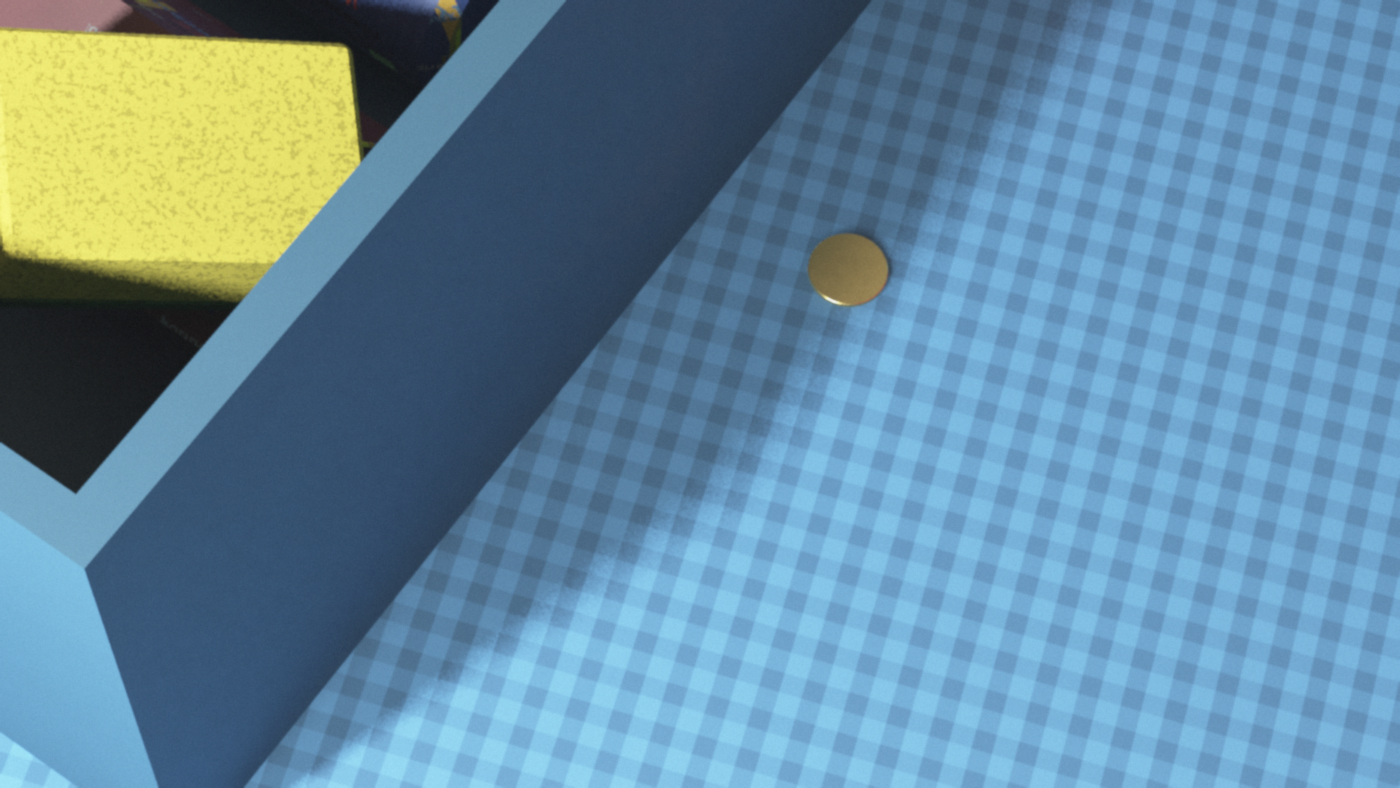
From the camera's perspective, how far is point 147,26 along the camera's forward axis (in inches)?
36.72

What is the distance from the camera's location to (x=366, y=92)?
3.391 ft

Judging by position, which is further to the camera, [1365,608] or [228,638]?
[1365,608]

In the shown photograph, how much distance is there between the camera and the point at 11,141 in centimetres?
85.5

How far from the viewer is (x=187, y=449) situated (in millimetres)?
744

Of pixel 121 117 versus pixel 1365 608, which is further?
pixel 1365 608

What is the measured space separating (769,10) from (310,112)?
5.79 inches

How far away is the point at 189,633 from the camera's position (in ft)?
2.686

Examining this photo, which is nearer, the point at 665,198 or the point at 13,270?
the point at 13,270

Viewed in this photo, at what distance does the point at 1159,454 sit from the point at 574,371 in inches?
7.03

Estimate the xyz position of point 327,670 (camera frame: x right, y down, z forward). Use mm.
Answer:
(-107, 79, 946)

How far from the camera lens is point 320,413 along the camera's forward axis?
2.661 feet

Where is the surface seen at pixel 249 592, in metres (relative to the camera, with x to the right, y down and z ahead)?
(-0.115, 0.051, 0.842)

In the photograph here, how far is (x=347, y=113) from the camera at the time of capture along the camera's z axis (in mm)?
897

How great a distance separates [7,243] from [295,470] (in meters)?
0.100

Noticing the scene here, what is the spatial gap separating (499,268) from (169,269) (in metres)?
0.087

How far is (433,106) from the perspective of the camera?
78.3 centimetres

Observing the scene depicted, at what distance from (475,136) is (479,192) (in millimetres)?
29

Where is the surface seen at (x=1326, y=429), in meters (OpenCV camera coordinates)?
(0.190, 0.011, 1.001)

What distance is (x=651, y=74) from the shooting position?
89.3 centimetres

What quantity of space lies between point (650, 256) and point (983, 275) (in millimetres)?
105
